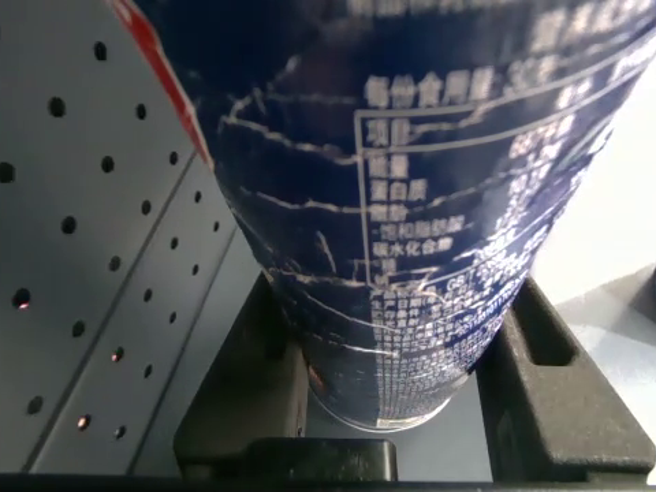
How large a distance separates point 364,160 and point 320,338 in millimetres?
40

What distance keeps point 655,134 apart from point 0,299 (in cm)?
31.9

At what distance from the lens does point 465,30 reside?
3.3 cm

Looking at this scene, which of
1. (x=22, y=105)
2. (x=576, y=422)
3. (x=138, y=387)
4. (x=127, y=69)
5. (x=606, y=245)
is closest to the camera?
(x=576, y=422)

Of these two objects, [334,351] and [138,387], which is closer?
[334,351]

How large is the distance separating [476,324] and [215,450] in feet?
0.144

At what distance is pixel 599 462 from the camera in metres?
0.060

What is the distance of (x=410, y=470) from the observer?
172mm

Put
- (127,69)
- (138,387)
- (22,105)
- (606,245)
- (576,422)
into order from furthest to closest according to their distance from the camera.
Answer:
1. (606,245)
2. (138,387)
3. (127,69)
4. (22,105)
5. (576,422)

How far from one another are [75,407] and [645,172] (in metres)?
0.291

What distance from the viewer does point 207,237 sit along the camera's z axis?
214 millimetres

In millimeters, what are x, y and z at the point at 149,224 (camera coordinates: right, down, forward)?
(-67, -8, 172)

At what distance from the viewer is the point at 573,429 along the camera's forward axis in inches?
2.53

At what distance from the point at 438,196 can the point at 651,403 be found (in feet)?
0.624

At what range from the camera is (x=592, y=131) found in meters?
0.043

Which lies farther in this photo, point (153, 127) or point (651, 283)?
point (651, 283)

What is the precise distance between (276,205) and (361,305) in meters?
0.020

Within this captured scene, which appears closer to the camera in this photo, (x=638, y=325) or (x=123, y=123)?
(x=123, y=123)

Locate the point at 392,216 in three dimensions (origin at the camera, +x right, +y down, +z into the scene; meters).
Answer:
(0.007, -0.003, 0.046)

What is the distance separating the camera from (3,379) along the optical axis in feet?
0.406

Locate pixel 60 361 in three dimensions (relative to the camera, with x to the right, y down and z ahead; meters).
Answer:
(-0.082, 0.036, 0.141)

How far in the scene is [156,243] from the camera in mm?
178

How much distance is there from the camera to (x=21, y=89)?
0.116 meters
